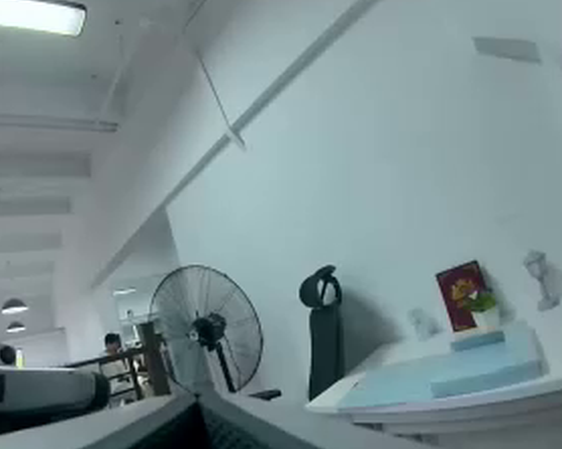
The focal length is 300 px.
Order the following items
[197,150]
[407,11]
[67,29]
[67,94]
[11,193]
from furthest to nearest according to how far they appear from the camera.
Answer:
1. [11,193]
2. [67,94]
3. [197,150]
4. [67,29]
5. [407,11]

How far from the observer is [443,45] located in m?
1.068

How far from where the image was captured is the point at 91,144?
313.5cm

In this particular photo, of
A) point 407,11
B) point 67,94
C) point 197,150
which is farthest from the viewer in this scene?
point 67,94

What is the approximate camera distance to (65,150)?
3016 millimetres

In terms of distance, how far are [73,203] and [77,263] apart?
100.7cm

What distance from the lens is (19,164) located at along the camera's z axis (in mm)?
2694

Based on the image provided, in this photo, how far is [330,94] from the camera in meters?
1.400

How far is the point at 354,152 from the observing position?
4.414 feet

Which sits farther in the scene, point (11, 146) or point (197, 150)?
point (11, 146)

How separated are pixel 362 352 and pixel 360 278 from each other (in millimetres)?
343

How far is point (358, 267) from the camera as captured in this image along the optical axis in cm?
135.9

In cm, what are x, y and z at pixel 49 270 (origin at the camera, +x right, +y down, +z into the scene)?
(-388.7, 76.7, 415.9)

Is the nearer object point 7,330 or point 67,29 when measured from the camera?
point 67,29

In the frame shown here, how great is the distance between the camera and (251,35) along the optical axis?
1607mm

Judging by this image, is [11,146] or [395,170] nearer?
[395,170]

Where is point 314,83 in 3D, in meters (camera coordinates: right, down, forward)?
(0.180, -0.680, 1.449)

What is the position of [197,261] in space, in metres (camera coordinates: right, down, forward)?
(-0.601, 0.273, 2.130)

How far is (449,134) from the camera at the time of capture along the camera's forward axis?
109.9 cm

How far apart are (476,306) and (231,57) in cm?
174.3

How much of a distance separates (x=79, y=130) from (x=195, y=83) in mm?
1552

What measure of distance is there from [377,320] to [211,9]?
6.919 ft

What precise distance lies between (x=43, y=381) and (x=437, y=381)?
73.6 cm
